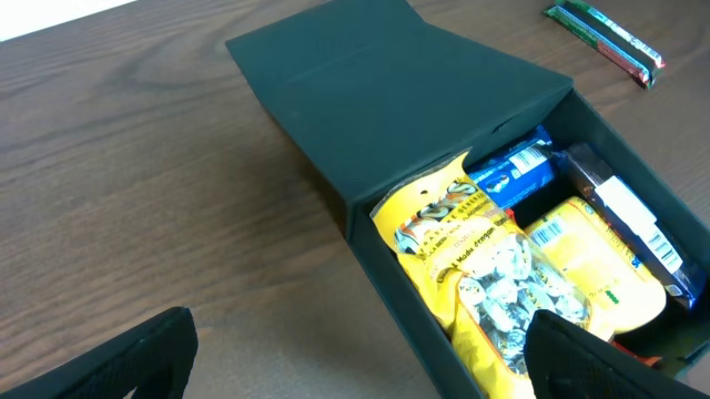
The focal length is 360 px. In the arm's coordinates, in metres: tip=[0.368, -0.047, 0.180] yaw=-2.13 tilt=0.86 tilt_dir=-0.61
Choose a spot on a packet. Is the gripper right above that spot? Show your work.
Packet: at (484, 277)
Going straight down, the gripper lands at: (340, 344)
Offset right in the picture ~ 0.086 m
Offset up in the picture ~ 0.037 m
Picture right, in the arm's axes = (cos(yaw), sin(yaw)) = (cos(-2.13), sin(-2.13)) = (-0.531, -0.848)
Picture up, in the arm's axes = (-sin(yaw), cos(yaw)) = (0.848, -0.531)
Move = offset right * picture right + offset up * picture up = 0.086 * (-0.531, -0.848) + 0.037 * (0.848, -0.531) = (-0.014, -0.093) m
Target = tip + move = (0.368, -0.047) + (-0.014, -0.093) = (0.354, -0.140) m
Length of the move = sqrt((-0.014)**2 + (-0.093)**2) = 0.094 m
Lined up (within 0.02 m)? 0.094 >= 0.02, so no
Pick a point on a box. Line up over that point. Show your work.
Box: at (388, 93)
Going straight down, the gripper lands at: (340, 344)
Offset right in the picture ~ 0.033 m
Offset up in the picture ~ 0.192 m
Picture right, in the arm's axes = (cos(yaw), sin(yaw)) = (cos(-2.13), sin(-2.13)) = (-0.531, -0.848)
Picture up, in the arm's axes = (-sin(yaw), cos(yaw)) = (0.848, -0.531)
Move = offset right * picture right + offset up * picture up = 0.033 * (-0.531, -0.848) + 0.192 * (0.848, -0.531) = (0.145, -0.130) m
Target = tip + move = (0.368, -0.047) + (0.145, -0.130) = (0.513, -0.177) m
Length of the move = sqrt(0.145**2 + (-0.130)**2) = 0.195 m
Already lined up (within 0.02 m)? 0.195 >= 0.02, so no
